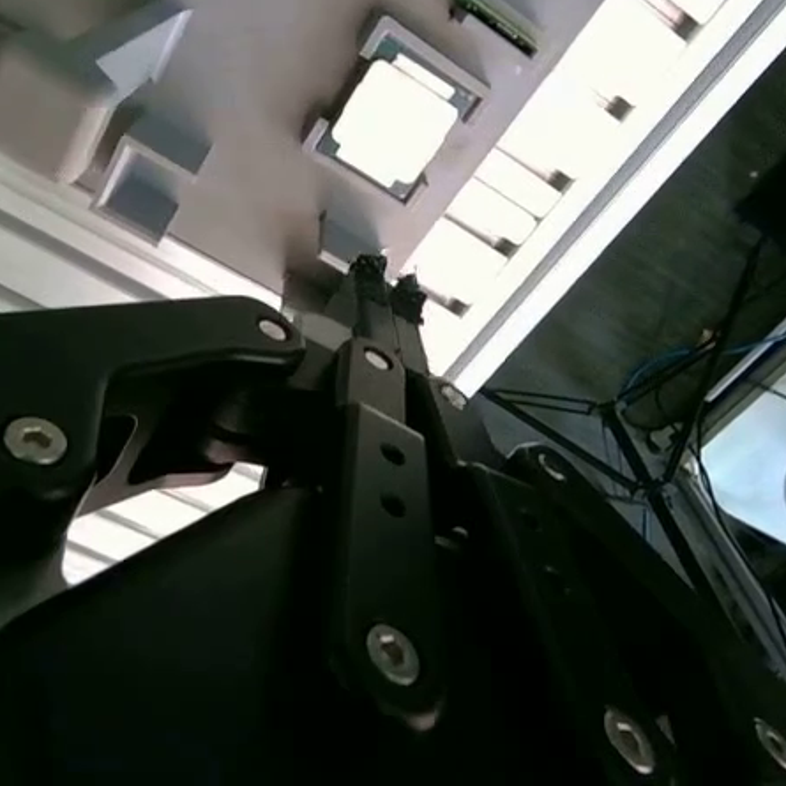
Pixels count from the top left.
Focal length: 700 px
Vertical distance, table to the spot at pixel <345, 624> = 279 millimetres
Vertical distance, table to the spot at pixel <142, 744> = 291 millimetres
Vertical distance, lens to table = 319 millimetres
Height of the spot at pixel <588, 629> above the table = 270 millimetres
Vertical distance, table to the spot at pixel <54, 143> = 141 millimetres
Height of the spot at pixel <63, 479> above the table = 268 millimetres
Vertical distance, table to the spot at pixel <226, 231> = 0 millimetres
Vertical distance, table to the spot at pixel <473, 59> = 0 millimetres
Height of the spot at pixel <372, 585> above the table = 273 millimetres
